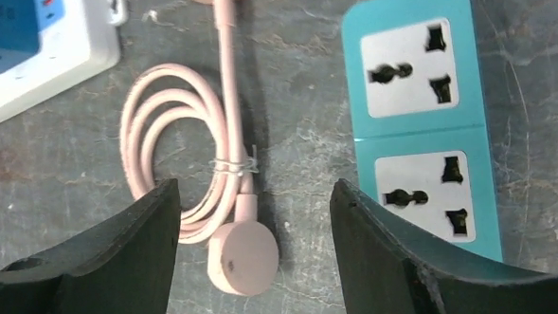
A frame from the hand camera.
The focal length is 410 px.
Counting pixel columns from the left edge, does the white power strip located at (x=79, y=53) sit in a lower-numbered column than the teal power strip located at (x=424, y=163)?
(A) no
(B) yes
(B) yes
Relative to the gripper, which way, right or left in the camera view, is the teal power strip located at (x=424, y=163)'s sideways misalignment?
(A) right
(B) left
(A) right
Cropping slivers off the image's upper edge, which object is lost sooner, the teal power strip located at (x=424, y=163) or the white power strip located at (x=79, y=53)?
(A) the teal power strip
(B) the white power strip
(B) the white power strip
When rendering a z-buffer whose values increase with distance from the camera, which has the smaller value, the white power strip located at (x=79, y=53) or the teal power strip located at (x=424, y=163)?
(A) the teal power strip
(B) the white power strip
(A) the teal power strip
If the teal power strip located at (x=424, y=163) and the white power strip located at (x=79, y=53) were lined up directly in front of the lens without changing how far each is from it, which would be at least partly hidden, the white power strip located at (x=79, y=53) or the teal power strip located at (x=424, y=163)?
(A) the white power strip
(B) the teal power strip
(A) the white power strip
Which half of the picture would contain the white power strip located at (x=79, y=53), right or left, after a flip that keeps the left and right edges where they are?
(A) left
(B) right
(A) left
